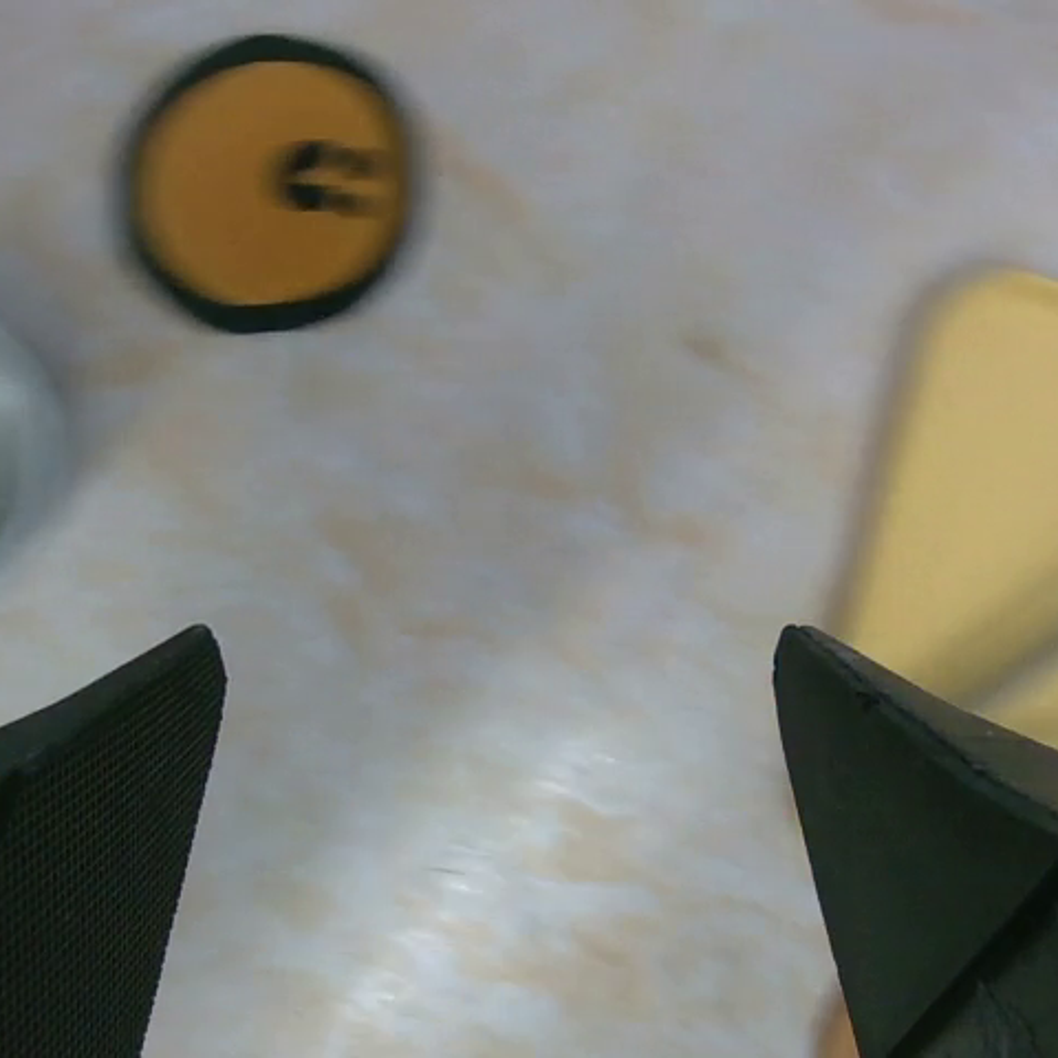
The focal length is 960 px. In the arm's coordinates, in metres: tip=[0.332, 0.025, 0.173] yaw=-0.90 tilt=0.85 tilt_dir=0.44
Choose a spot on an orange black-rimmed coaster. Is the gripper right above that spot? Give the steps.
Orange black-rimmed coaster: at (265, 175)
Going straight down, the gripper lands at: (372, 569)
Gap right in the image ≈ -0.032 m
Gap up in the image ≈ 0.117 m
Image right, in the arm's axes = (cos(yaw), sin(yaw)) = (cos(-0.90), sin(-0.90)) = (0.622, -0.783)
Image up, in the arm's axes = (-sin(yaw), cos(yaw)) = (0.783, 0.622)
Move = gap right × image right + gap up × image up = -0.032 × (0.622, -0.783) + 0.117 × (0.783, 0.622) = (0.072, 0.098) m
Target = tip + move = (0.332, 0.025) + (0.072, 0.098) = (0.404, 0.123) m
Distance to move = √(0.072² + 0.098²) = 0.122 m
Lined up (within 0.02 m)? 0.122 ≥ 0.02, so no
